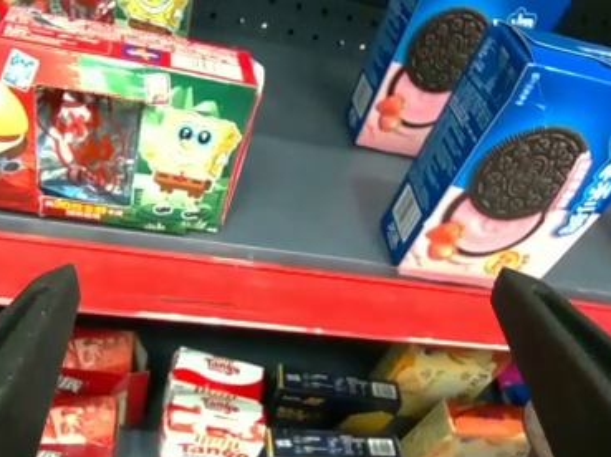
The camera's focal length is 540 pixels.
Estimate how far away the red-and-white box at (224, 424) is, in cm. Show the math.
Physical size ≈ 10.7 cm
Edges: (162, 417), (266, 429)
Size in the image = sqrt((266 - 162)^2 + (429 - 417)^2) = 105 px
Distance from the camera = focal length * physical size / size in the image = 540 * 10.7 / 105 = 55.0 cm
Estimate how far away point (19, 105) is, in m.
0.246
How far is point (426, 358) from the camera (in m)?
0.678
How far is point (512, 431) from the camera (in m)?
0.646
